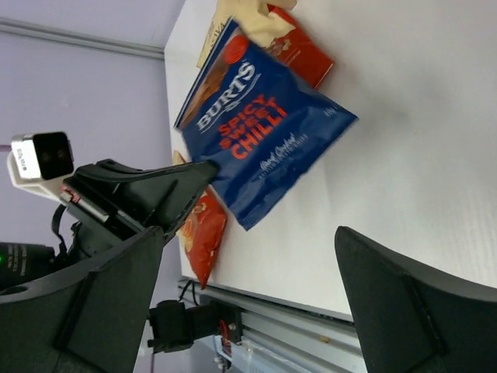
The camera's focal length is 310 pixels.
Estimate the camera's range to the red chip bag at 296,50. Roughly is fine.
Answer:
14 inches
